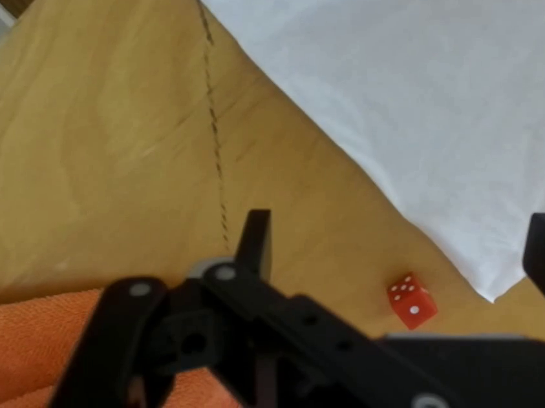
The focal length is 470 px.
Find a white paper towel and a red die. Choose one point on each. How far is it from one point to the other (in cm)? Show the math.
White paper towel: pixel (499, 66), depth ≈ 17.8 cm
Red die: pixel (412, 305), depth ≈ 20.0 cm
Gap across the image ≈ 10.0 cm
Depth gap = 20.0 − 17.8 = 2.2 cm
Straight-line distance = √(gap across the image² + depth gap²) = √(10.0² + 2.2²) = 10.2 cm
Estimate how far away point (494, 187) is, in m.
0.193
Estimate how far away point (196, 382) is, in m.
0.177
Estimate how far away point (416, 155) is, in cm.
19.0
